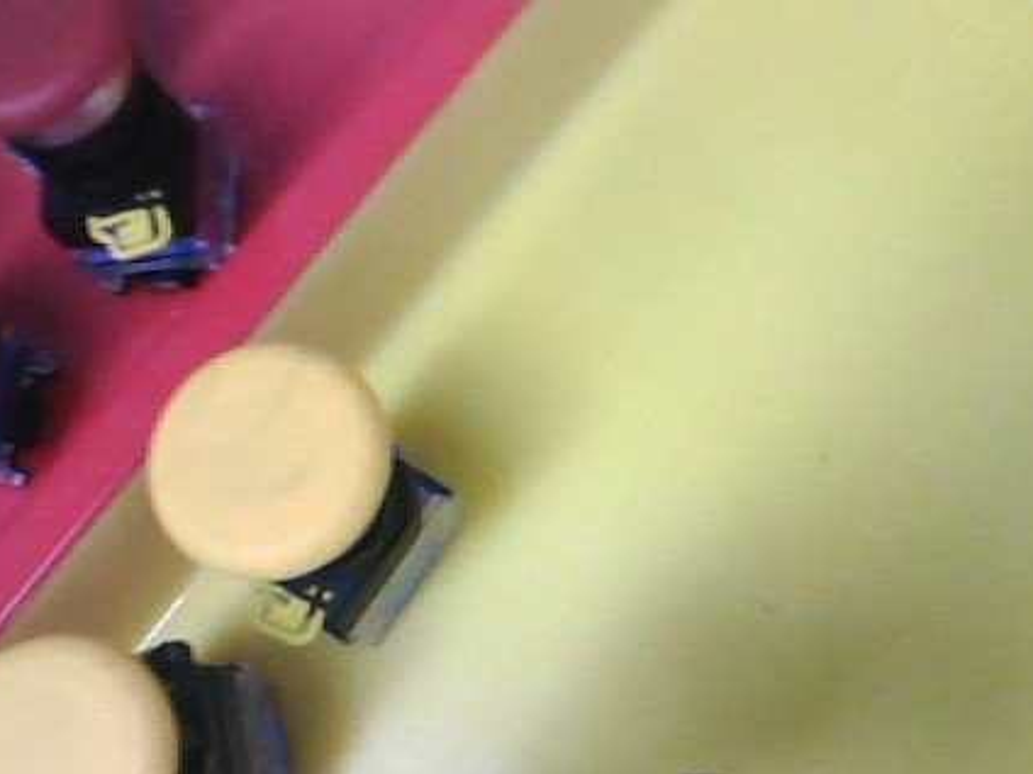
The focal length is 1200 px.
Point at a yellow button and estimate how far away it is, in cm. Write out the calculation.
Position in the image: (269, 468)
Edge pixels: (159, 425), (381, 499)
Size in pixels = √((381 - 159)² + (499 - 425)²) = 234 px
Physical size ≈ 3.8 cm
Distance = focal length · physical size / size in pixels = 1200 · 3.8 / 234 = 19.5 cm
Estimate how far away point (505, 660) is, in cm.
25.3
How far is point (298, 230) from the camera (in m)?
0.24
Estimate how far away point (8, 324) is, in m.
0.28
